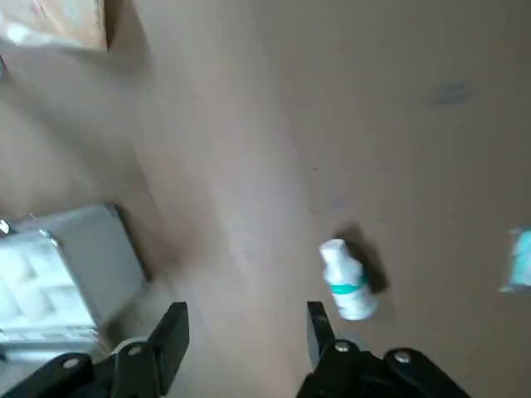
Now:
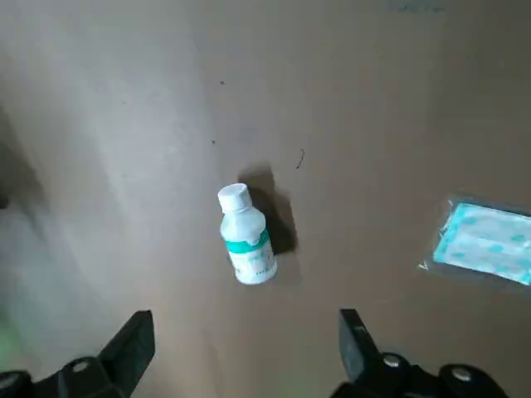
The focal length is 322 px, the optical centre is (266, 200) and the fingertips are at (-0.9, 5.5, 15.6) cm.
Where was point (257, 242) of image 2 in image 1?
[357, 284]
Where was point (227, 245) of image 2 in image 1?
[331, 288]
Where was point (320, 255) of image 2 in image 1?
[410, 290]
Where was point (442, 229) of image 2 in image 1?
[511, 255]
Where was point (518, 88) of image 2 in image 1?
out of view
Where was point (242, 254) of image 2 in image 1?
[345, 294]
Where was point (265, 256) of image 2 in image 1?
[366, 295]
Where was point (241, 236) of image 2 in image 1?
[343, 280]
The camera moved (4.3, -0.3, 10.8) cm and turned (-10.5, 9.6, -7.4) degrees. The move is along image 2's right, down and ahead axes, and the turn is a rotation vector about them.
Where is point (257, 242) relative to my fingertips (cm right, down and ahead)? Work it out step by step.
In image 1: (357, 284)
Lens distortion: small
Without the rotation = (357, 284) rotated by (10.5, -9.6, 7.4) degrees = (292, 229)
Disparity in x = 292 − 257 = 35 px
Pixels from centre = 292 − 266 = 26 px
Depth = (focal length × move right − pixels from centre × move ahead) ÷ disparity = (322 × 4.3 − 26 × 10.8) ÷ 35 = (1384.6 − 280.8) ÷ 35 = 1103.8 ÷ 35 = 31.5 cm
Right of the camera = (x − centre x) × depth ÷ focal length = (257 − 266) × 31.5 ÷ 322 = -0.9 cm
Down from the camera = (y − centre y) × depth ÷ focal length = (242 − 200) × 31.5 ÷ 322 = 4.1 cm
Offset = (right, down, depth) − fingertips = (-0.9, 4.1, 31.5) − (-0.9, 5.5, 15.6) = (0.0, -1.4, 15.9) cm
Would the fingertips close on that exact spot? no
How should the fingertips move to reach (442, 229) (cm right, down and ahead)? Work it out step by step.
In image 1: (511, 255)
Lens distortion: small, but there's too little parallax to triangulate reliably
Depth ≈ 30.2 cm
Right of the camera = (x − centre x) × depth ÷ focal length = (442 − 266) × 30.2 ÷ 322 = 16.5 cm
Down from the camera = (y − centre y) × depth ÷ focal length = (229 − 200) × 30.2 ÷ 322 = 2.7 cm
Offset = (right, down, depth) − fingertips = (16.5, 2.7, 30.2) − (-0.9, 5.5, 15.6) = (17.4, -2.8, 14.6) cm
Would the fingertips close on that exact spot? no
